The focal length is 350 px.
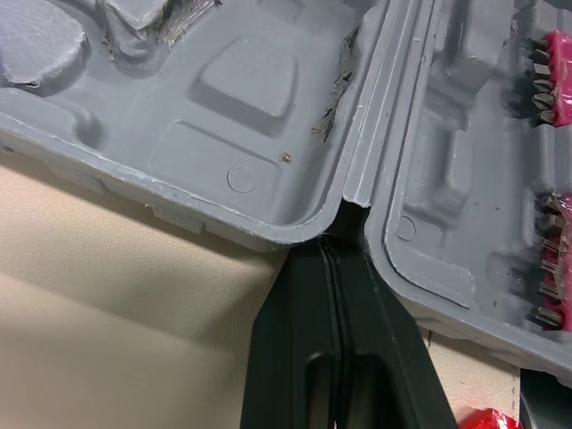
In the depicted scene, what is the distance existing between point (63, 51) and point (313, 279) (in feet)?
0.269

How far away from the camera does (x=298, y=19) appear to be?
12.3 cm

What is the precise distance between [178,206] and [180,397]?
44mm

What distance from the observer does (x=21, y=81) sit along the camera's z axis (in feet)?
0.258

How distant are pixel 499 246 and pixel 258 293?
0.078 metres

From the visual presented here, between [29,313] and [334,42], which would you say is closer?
[29,313]

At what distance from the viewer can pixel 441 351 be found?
0.328 ft

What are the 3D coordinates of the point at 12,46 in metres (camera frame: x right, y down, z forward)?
(-0.066, -0.040, 0.081)

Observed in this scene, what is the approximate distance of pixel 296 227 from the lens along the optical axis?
0.078 m

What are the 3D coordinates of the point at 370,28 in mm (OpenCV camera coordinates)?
(26, -62, 117)

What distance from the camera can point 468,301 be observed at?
8.2 cm

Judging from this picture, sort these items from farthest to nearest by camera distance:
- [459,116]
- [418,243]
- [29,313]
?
1. [459,116]
2. [418,243]
3. [29,313]

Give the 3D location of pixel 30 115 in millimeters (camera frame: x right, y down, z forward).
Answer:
(-56, -21, 74)

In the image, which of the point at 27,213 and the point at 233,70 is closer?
the point at 27,213

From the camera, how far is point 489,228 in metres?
0.114

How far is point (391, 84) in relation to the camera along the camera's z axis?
10.6 centimetres

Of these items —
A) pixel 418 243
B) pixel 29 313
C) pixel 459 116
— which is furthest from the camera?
pixel 459 116

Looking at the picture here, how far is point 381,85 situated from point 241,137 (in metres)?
0.044

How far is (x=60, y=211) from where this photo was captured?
0.084 metres

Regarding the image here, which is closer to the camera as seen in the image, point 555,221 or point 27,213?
point 27,213

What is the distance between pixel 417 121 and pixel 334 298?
61 mm

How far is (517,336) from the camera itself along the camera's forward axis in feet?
0.271

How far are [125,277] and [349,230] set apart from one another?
0.056 metres
